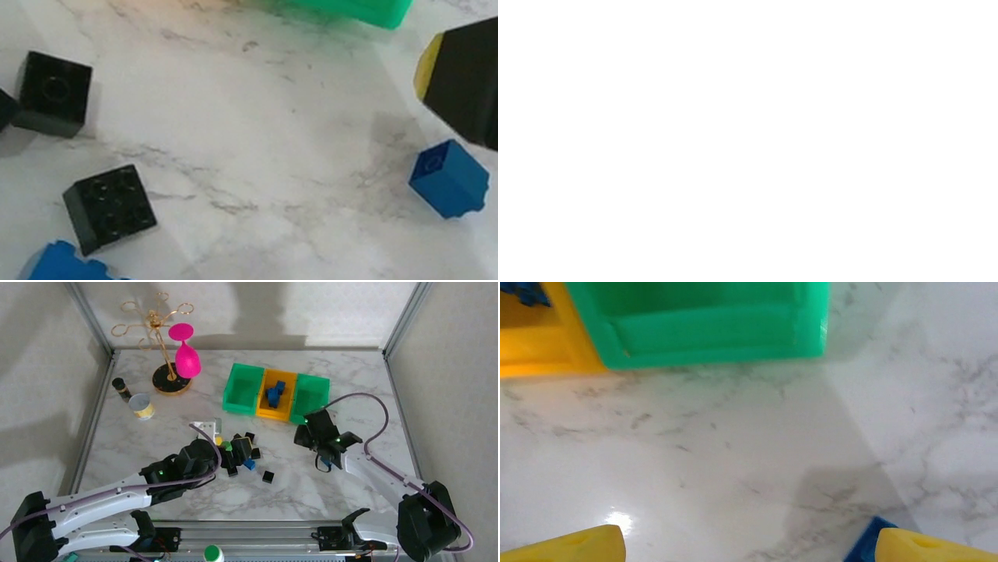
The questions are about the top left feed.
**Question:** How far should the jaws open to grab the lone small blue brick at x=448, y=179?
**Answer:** 5.3 cm

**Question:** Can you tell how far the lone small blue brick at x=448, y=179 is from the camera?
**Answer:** 38.9 cm

